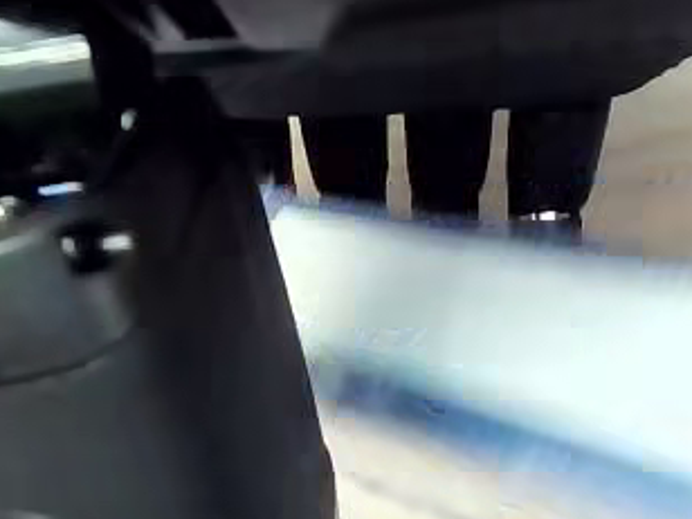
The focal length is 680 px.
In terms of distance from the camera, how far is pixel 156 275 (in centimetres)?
5.2

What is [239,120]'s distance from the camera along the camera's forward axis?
10.8 centimetres

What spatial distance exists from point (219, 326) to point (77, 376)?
12mm

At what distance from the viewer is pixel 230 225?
0.201 feet

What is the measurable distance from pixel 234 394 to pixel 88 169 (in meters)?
0.022

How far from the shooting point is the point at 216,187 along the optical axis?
0.060m

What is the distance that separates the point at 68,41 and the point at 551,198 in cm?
10.0

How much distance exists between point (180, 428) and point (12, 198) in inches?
0.89

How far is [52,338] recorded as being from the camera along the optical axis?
0.161 feet

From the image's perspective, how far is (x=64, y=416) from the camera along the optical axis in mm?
51

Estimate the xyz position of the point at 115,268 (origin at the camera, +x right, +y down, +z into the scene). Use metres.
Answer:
(-0.017, 0.001, 0.050)

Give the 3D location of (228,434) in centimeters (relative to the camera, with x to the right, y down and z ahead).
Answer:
(-1.0, 1.5, 5.9)

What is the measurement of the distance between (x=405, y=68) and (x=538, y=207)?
0.072 m

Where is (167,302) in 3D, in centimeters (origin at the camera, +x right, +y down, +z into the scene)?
(-1.4, 0.3, 5.3)

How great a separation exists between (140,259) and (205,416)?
1.5cm

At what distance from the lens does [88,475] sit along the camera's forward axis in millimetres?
53

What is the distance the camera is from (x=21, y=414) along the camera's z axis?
5.1cm

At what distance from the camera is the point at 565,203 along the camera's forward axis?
0.432 ft
